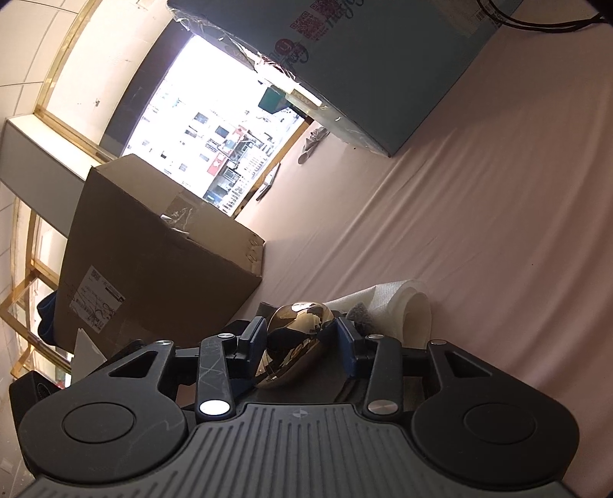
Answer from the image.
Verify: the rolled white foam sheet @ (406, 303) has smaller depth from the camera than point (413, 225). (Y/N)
Y

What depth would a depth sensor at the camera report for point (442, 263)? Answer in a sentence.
Seen from the camera, point (442, 263) lies at a depth of 14.3 centimetres.

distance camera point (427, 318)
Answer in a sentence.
From the viewpoint of this photo, point (427, 318) is 12.6 centimetres away.

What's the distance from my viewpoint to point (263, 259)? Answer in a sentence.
Seen from the camera, point (263, 259) lies at a depth of 44.8 centimetres.

